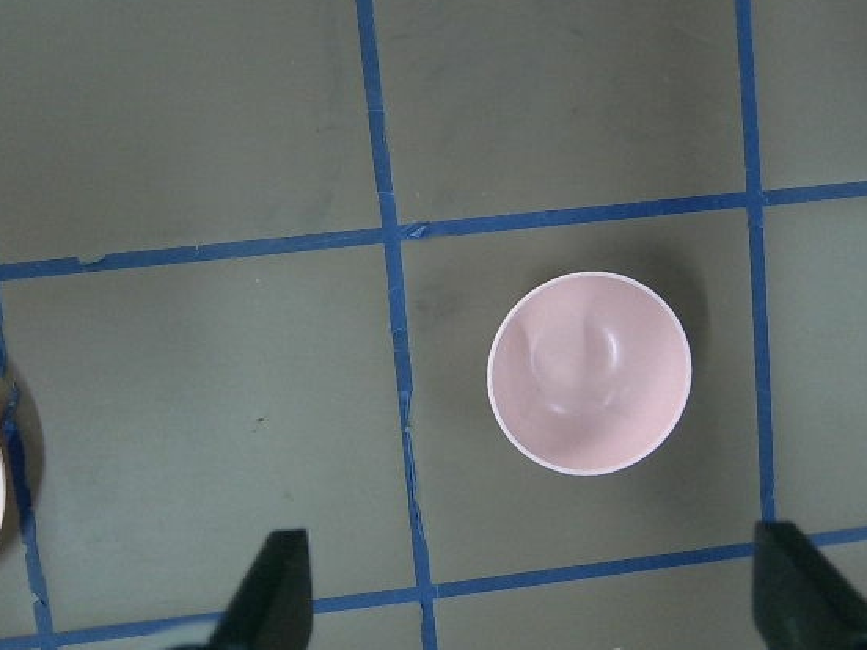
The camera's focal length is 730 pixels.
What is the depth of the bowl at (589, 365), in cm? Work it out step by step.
Actual size ≈ 11.8 cm
Edge pixels: (487, 373), (690, 373)
Apparent size = 690 - 487 = 203 px
Depth = focal length * actual size / apparent size = 730 * 11.8 / 203 = 42.4 cm
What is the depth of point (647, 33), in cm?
45.0
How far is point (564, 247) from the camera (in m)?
0.46
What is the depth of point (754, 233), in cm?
47.2
